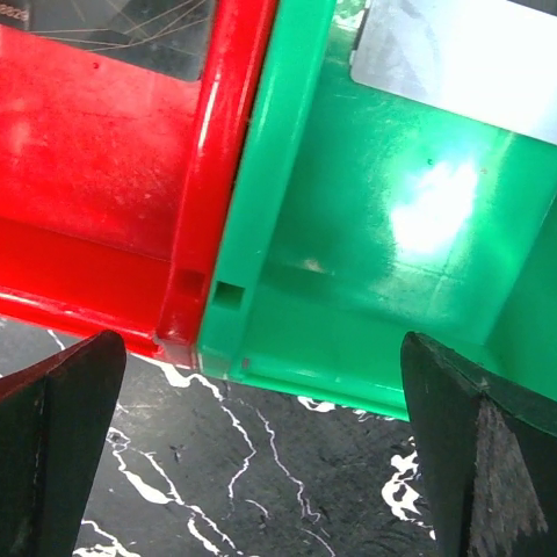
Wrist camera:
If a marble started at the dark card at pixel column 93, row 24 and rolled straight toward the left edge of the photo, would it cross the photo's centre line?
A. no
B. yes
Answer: A. no
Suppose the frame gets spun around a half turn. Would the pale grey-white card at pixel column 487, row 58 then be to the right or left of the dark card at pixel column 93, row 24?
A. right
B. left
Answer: B. left
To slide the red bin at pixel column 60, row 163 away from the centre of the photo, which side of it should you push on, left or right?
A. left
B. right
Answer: B. right
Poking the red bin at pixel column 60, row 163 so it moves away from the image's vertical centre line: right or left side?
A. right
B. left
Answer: A. right
